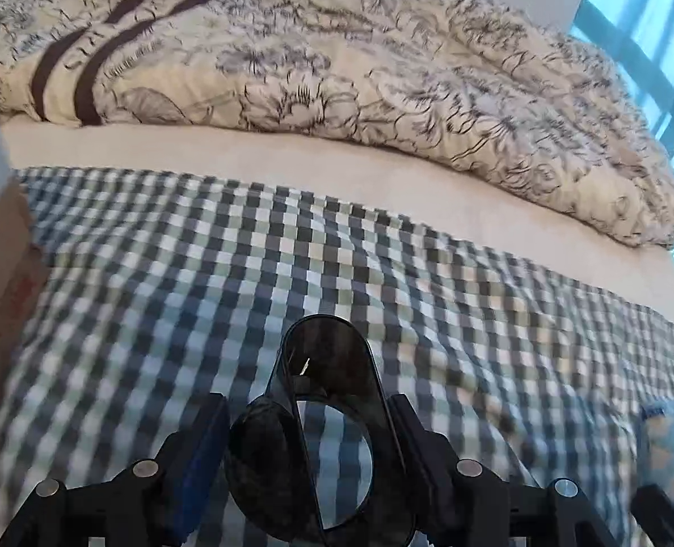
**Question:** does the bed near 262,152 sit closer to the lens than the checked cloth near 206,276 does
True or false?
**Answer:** False

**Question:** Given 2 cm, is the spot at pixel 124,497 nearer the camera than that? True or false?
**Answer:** False

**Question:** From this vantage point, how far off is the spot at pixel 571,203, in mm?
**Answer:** 344

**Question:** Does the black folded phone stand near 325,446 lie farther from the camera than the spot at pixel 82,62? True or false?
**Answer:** False

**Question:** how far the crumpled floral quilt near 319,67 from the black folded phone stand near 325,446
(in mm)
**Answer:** 325

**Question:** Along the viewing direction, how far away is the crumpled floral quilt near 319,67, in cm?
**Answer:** 30.3

